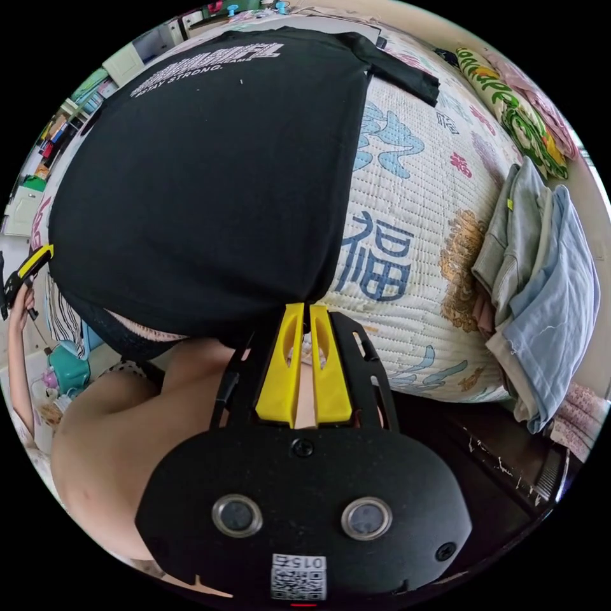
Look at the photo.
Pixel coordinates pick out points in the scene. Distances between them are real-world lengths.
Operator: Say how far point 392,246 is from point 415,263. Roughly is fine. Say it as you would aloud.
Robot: forty-two millimetres
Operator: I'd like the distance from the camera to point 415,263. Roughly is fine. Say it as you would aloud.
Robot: two hundred fifteen millimetres
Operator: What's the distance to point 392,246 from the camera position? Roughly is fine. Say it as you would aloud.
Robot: two hundred fifteen millimetres
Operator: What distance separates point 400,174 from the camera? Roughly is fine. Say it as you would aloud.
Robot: two hundred two millimetres
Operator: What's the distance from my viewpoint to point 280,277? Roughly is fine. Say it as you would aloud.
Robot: one hundred eighty-four millimetres
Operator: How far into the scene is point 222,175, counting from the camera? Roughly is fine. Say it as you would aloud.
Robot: one hundred fifty-seven millimetres
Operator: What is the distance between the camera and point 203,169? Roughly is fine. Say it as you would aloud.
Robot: one hundred fifty-two millimetres
